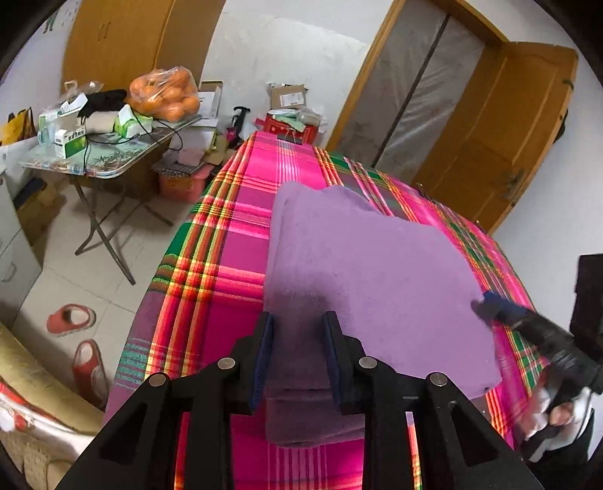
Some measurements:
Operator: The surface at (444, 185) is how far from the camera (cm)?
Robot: Approximately 124.4 cm
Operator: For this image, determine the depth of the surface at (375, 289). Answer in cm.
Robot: Approximately 14.6 cm
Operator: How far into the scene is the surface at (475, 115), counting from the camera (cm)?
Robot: Approximately 96.9 cm
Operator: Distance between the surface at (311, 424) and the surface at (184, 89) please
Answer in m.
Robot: Approximately 0.976 m
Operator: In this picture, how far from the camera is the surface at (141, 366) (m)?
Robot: Approximately 0.080 m
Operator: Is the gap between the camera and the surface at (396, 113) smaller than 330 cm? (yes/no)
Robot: Yes
